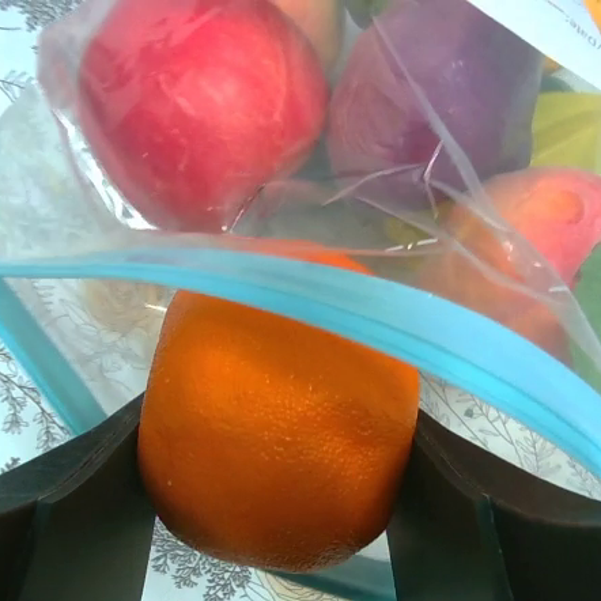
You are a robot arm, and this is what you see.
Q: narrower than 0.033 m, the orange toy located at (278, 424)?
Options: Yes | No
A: No
